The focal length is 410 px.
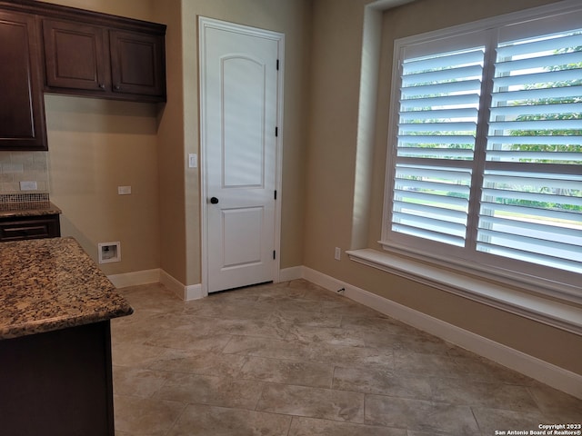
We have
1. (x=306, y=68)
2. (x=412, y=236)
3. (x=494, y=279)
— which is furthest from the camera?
(x=306, y=68)

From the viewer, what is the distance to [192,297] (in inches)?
155

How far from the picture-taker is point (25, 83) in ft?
10.9

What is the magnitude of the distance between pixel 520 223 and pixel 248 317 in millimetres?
2234

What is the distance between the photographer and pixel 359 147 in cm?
387

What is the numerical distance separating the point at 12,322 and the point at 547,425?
8.42ft

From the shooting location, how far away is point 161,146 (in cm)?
413

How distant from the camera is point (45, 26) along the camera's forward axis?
3344 millimetres

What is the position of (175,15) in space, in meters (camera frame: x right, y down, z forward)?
(-1.00, -1.76, 3.59)

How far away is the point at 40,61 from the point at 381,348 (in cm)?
353

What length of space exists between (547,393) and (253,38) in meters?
3.66

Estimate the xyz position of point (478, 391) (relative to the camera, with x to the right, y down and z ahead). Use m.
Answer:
(1.15, 1.07, 2.53)

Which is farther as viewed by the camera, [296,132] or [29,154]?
[296,132]

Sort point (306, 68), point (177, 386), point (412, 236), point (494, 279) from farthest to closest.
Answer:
point (306, 68) > point (412, 236) > point (494, 279) > point (177, 386)

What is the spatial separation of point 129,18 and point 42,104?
1.07 meters

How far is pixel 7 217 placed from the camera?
3145mm

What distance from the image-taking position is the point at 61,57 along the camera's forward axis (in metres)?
3.44

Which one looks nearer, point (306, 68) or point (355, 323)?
point (355, 323)

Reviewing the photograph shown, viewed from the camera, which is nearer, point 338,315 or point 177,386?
point 177,386

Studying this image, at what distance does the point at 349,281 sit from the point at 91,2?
11.5 feet

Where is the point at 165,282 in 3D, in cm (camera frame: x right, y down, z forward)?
(-130, 67, 429)

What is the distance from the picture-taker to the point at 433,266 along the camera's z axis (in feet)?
11.4

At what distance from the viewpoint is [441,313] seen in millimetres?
3244
